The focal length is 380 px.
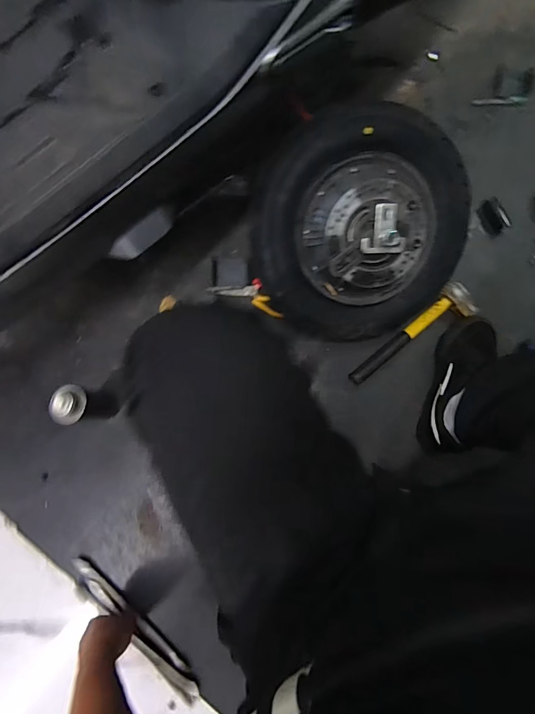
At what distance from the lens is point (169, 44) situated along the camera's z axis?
1.491 ft

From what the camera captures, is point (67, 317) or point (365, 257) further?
point (67, 317)

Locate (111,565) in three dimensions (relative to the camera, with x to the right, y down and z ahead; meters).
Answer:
(-0.294, 0.393, 0.713)

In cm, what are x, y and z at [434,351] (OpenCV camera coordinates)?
(35.0, -1.2, 79.3)

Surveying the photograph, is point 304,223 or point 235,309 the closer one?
point 235,309

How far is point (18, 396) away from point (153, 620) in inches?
19.22

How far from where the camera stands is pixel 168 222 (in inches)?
23.57

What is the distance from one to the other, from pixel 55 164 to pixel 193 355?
317 mm

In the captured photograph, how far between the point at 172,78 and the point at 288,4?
6.21 inches

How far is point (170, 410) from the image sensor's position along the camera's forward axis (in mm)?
328

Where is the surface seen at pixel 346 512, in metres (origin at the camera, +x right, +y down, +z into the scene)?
(0.074, 0.146, 0.355)

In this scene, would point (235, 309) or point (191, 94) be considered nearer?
point (235, 309)

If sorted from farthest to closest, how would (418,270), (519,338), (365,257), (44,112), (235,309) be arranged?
(519,338)
(418,270)
(365,257)
(44,112)
(235,309)

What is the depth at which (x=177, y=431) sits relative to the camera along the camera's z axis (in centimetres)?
33.0

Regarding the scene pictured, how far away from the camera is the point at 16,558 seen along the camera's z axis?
0.72 m

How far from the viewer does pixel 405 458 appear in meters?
0.78

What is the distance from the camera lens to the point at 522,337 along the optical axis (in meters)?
0.80

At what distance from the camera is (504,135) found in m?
0.86

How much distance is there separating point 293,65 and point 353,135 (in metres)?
0.45

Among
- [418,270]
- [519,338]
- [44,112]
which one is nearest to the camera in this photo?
[44,112]

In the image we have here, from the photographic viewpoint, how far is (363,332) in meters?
0.75

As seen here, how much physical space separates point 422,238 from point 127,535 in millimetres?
768

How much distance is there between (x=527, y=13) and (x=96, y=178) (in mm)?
1136
